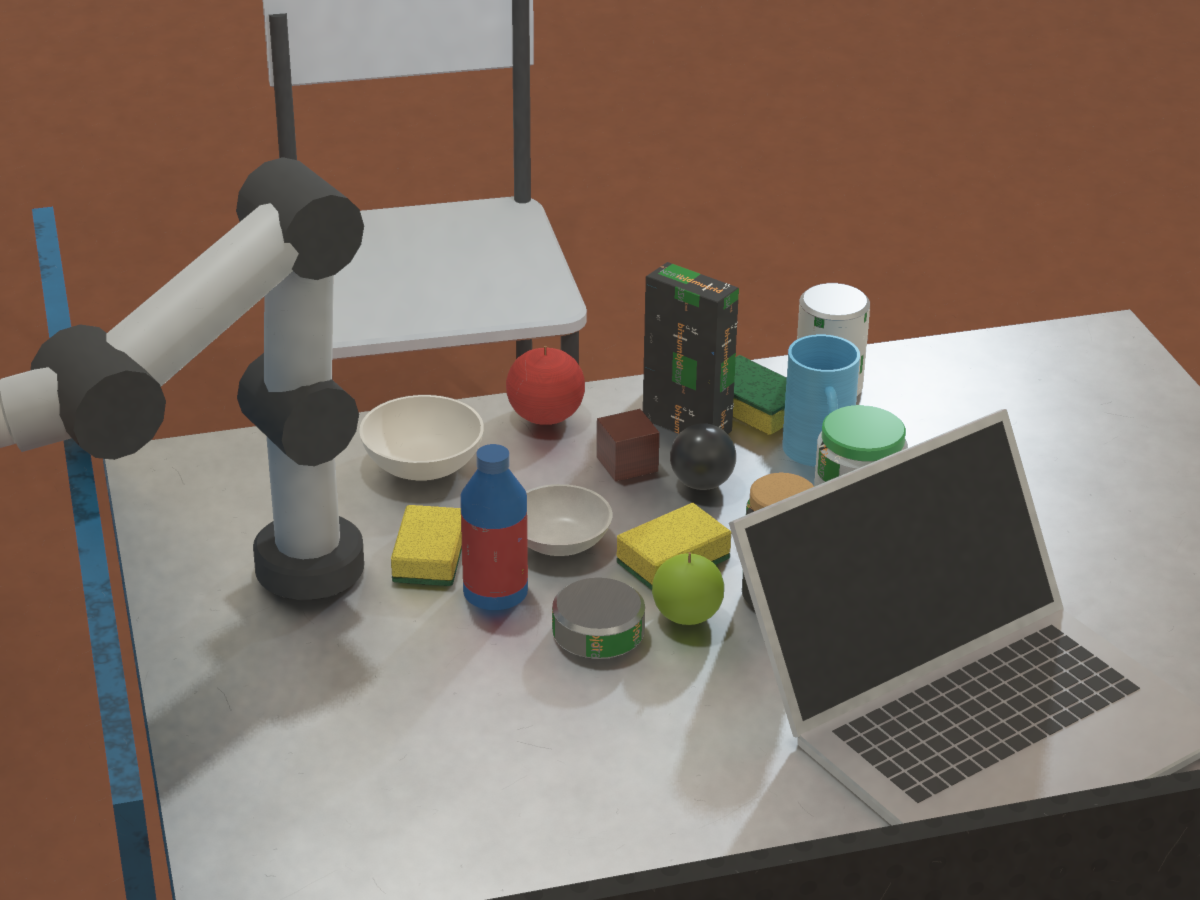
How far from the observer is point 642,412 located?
2.364 metres

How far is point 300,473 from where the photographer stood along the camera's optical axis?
2119 millimetres

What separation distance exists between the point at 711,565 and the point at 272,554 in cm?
41.2

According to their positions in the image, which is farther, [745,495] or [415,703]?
[745,495]

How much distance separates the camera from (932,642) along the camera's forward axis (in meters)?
2.080

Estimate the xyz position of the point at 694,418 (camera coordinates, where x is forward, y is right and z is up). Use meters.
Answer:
(2.395, 0.098, 0.032)

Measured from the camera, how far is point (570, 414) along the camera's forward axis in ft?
7.919

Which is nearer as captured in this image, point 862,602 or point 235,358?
point 862,602

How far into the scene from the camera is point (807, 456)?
2.367m

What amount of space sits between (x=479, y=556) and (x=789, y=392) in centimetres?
40.2

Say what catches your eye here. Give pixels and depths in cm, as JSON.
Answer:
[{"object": "bowl", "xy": [565, 519], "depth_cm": 228.1}, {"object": "cube", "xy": [627, 444], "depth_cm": 232.6}]

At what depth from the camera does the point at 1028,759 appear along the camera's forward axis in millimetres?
1981

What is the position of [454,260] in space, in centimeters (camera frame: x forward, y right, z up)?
(366.5, -23.0, 29.9)

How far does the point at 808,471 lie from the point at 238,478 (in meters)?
0.578

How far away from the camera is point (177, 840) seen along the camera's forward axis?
190.6 centimetres

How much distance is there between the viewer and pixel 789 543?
6.586 feet

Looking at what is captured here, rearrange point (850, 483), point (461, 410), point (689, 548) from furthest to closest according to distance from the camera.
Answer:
point (461, 410) > point (689, 548) > point (850, 483)

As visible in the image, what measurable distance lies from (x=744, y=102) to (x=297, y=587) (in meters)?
3.259
